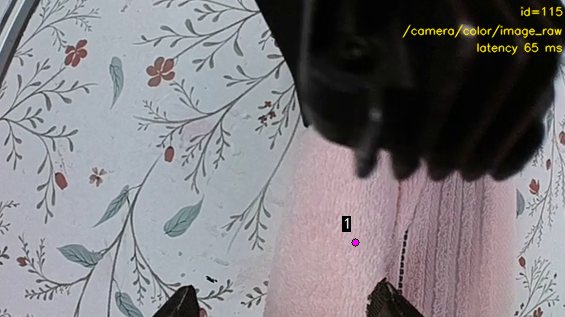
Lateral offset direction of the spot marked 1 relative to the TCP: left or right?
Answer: right
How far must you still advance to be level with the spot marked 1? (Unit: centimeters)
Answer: 2.9 centimeters
